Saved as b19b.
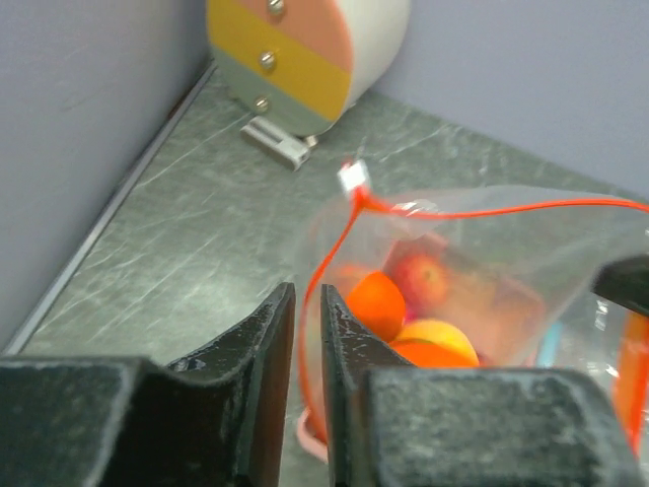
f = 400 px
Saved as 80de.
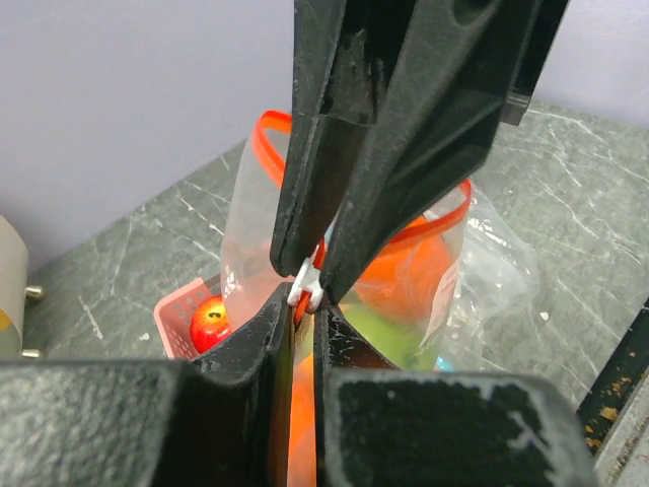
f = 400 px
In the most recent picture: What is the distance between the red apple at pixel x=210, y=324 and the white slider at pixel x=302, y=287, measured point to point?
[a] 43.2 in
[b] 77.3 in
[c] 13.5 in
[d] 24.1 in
[c]
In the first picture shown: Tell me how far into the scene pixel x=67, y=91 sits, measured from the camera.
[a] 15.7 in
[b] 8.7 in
[a]
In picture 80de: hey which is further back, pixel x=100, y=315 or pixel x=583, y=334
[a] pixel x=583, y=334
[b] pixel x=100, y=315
[b]
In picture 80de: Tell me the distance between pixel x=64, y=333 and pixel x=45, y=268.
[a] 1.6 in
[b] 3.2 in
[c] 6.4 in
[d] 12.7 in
[c]
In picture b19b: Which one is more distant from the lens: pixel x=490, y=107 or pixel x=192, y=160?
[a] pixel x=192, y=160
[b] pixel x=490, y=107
[b]
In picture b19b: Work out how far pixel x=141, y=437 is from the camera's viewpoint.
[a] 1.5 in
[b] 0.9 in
[a]
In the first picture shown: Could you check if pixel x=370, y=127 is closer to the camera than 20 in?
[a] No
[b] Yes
[a]
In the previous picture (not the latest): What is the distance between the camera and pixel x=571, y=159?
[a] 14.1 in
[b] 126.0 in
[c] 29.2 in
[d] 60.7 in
[c]
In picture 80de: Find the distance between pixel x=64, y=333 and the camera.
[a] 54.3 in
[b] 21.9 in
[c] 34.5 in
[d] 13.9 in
[b]
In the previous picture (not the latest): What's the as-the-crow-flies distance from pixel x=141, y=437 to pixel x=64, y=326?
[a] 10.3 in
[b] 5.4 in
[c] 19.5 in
[c]
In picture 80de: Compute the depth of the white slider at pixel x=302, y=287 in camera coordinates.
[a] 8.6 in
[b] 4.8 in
[b]
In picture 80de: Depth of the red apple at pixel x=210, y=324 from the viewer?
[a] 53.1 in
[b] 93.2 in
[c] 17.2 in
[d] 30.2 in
[c]
